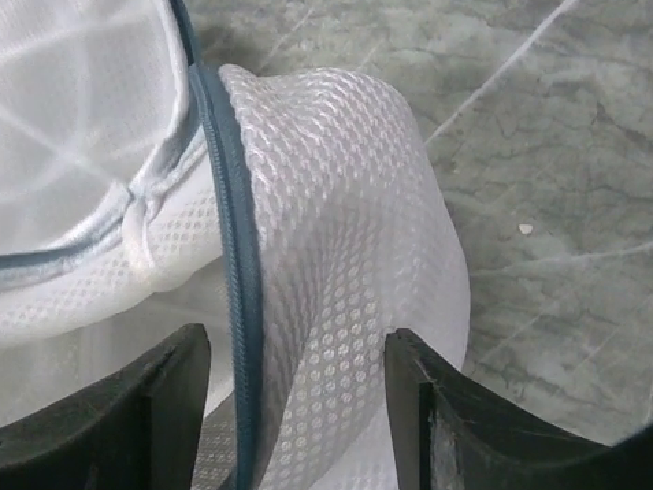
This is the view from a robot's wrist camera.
Q1. Please report the distance between the lens and the surface at <523, 40>. Answer in cm. Number only.
A1. 22.0

Q2. Straight-line distance, the surface at <326, 196> to the surface at <557, 230> in cm? Number only.
A2. 10.9

Q3. Find the distance between the surface at <650, 231> and the camera. Answer in cm. Number only.
A3. 20.3

Q4. farther from camera: the surface at <326, 196> than the surface at <557, 230>? True or false?
A4. False.

Q5. Range to the surface at <414, 275> in cm? Number only.
A5. 16.3

